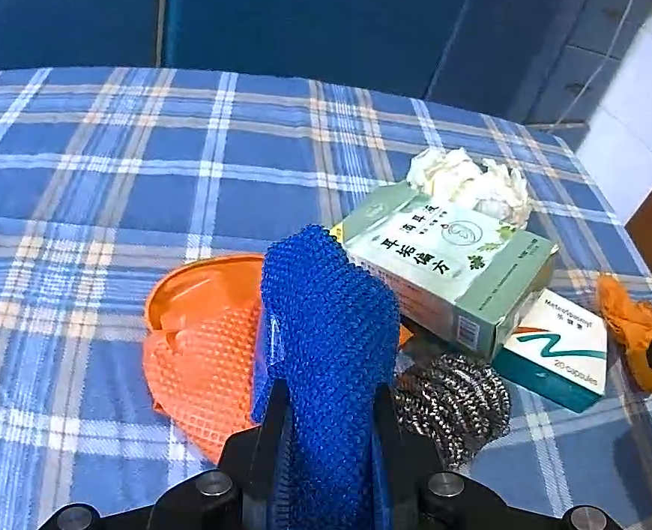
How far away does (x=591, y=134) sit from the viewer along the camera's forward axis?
1.230 meters

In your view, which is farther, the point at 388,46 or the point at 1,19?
the point at 388,46

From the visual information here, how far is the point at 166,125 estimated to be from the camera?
271 millimetres

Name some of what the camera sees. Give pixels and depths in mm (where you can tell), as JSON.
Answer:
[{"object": "orange lid", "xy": [206, 292], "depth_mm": 169}, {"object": "blue mesh scrubber", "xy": [327, 330]}, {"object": "steel wool ball", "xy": [454, 401], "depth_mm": 145}]

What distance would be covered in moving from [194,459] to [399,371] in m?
0.090

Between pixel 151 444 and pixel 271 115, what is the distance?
226mm

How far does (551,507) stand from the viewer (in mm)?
159

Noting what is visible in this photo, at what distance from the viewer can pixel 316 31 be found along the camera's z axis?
56.1 centimetres

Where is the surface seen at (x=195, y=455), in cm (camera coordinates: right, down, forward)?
(-4.6, 6.7, 15.0)

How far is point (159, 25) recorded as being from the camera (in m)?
0.448

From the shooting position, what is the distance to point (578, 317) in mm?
208

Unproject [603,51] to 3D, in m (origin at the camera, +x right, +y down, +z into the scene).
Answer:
(0.715, -0.559, 0.949)

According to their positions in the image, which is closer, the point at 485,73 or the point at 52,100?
the point at 52,100

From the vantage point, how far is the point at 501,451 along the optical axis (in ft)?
0.571

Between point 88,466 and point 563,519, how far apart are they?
0.148m

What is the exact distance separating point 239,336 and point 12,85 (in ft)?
0.953

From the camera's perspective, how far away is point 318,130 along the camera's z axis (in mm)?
299

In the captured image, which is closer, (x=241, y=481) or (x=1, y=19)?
(x=241, y=481)
